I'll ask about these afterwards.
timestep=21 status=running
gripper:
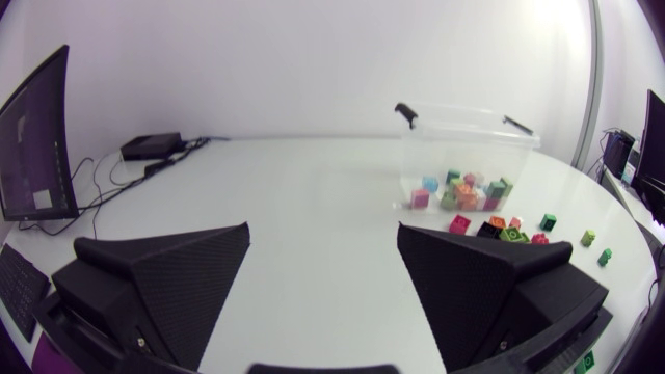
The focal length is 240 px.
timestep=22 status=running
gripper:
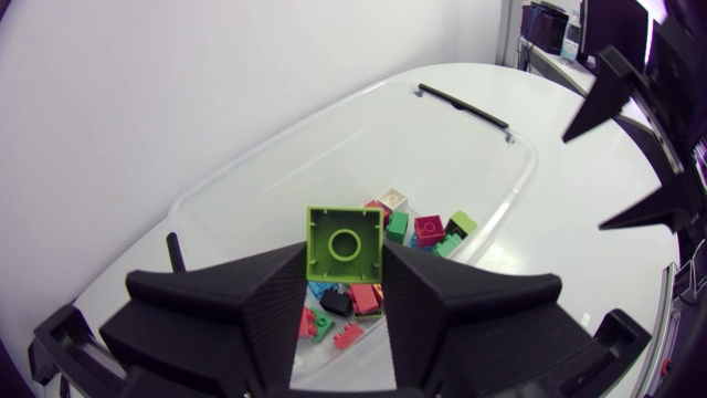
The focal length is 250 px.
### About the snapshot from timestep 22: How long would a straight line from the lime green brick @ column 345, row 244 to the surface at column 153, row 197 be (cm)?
47.9 cm

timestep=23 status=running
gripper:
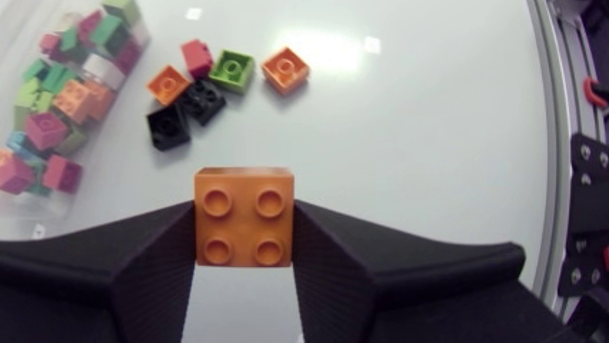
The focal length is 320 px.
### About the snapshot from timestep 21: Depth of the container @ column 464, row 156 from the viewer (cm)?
34.5 cm

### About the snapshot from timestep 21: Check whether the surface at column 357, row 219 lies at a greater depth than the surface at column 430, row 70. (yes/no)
no

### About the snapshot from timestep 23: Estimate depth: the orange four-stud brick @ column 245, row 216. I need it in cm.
9.9 cm

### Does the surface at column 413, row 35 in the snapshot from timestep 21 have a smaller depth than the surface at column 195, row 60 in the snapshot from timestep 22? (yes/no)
no

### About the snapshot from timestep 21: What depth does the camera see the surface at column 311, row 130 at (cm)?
78.0 cm

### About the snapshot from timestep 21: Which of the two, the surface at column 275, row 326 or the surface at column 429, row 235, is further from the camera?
the surface at column 275, row 326

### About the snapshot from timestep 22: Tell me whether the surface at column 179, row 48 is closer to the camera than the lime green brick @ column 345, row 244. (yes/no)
no

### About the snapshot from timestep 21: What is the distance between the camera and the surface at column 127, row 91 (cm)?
67.9 cm

